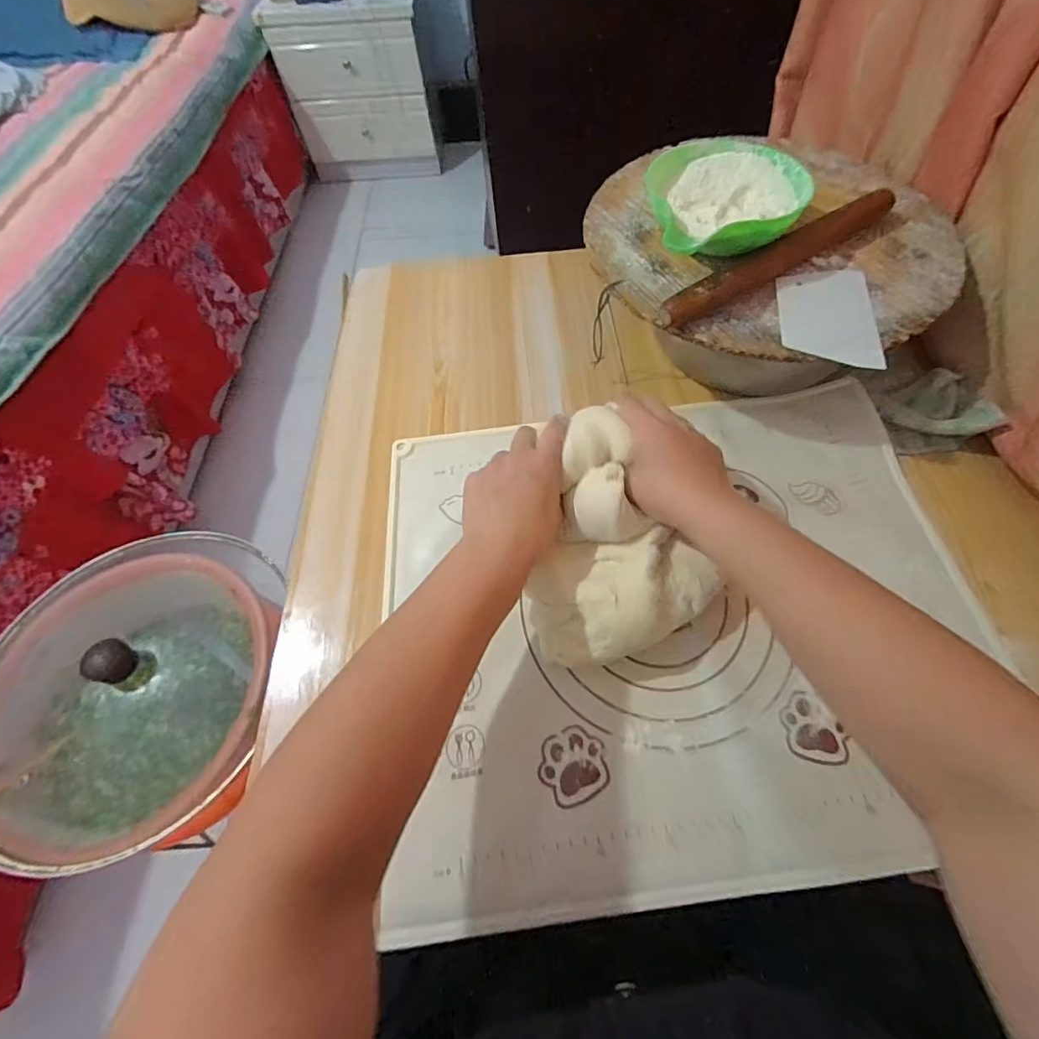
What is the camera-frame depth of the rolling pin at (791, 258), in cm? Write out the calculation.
Edges: (664, 320), (895, 196)
Actual size across the line of sight ≈ 24.0 cm
Size in pixels = √((895 − 664)² + (320 − 196)²) = 262 px
Focal length ≈ 510 px
Distance from the camera = focal length × actual size ÷ size in pixels = 510 × 24.0 ÷ 262 = 46.7 cm
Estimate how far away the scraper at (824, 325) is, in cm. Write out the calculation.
Edges: (778, 320), (877, 321)
Actual size across the line of sight ≈ 8.7 cm
Size in pixels = √((877 − 778)² + (321 − 320)²) = 99 px
Distance from the camera = focal length × actual size ÷ size in pixels = 510 × 8.7 ÷ 99 = 44.8 cm
